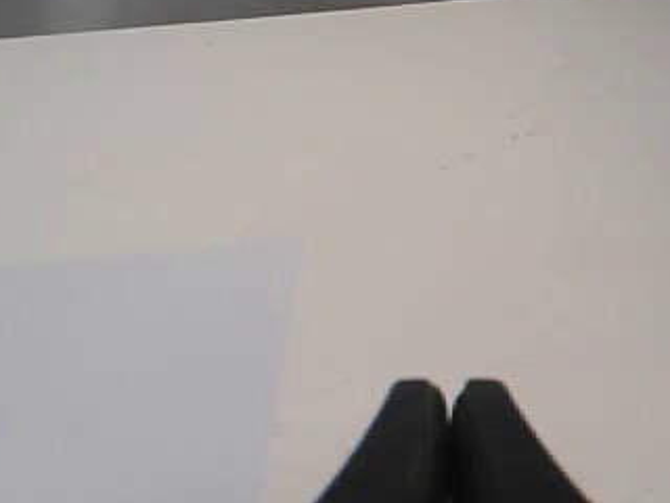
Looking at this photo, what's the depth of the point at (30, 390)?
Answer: Looks like 41.0 cm.
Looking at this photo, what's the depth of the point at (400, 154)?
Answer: Looks like 51.4 cm.
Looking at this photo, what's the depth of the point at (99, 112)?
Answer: Looks like 59.0 cm.
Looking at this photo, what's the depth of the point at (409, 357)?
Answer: Looks like 39.5 cm.
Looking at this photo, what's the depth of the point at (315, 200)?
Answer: Looks like 49.0 cm.
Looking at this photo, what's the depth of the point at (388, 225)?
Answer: Looks like 46.5 cm.
